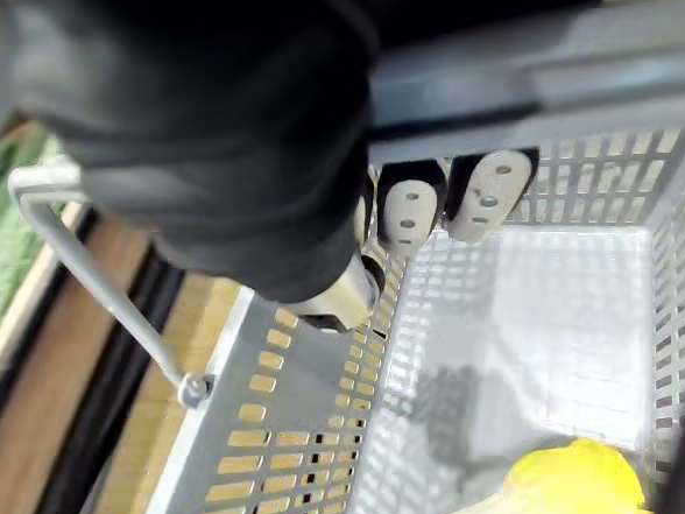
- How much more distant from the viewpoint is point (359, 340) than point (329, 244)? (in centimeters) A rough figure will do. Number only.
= 23
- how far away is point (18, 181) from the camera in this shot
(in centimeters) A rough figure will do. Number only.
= 10
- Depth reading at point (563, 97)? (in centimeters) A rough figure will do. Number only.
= 6
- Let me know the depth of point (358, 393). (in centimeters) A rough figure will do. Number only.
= 30
